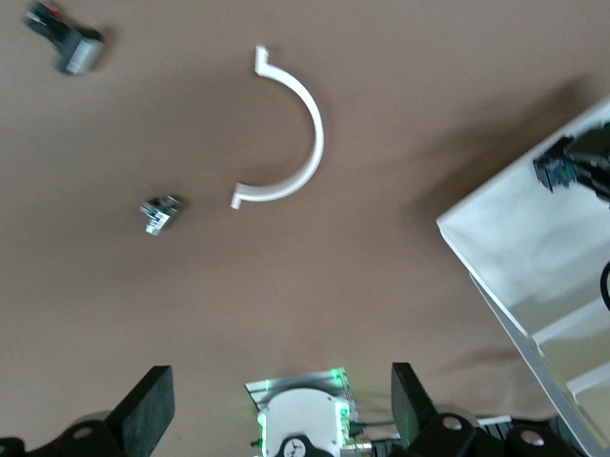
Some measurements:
In the pointing direction, the distance still to close between the jaws and the small black component located at column 79, row 45 is 22.3 centimetres.
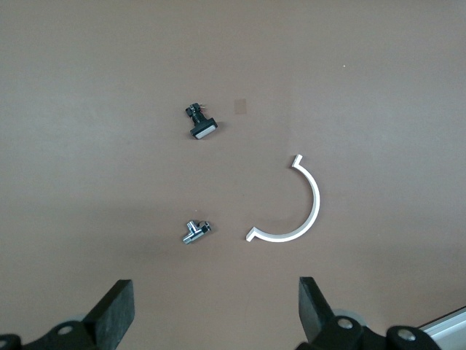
In the pointing direction, the distance still to close between the jaws and the small black component located at column 204, row 125 is 37.8 centimetres.
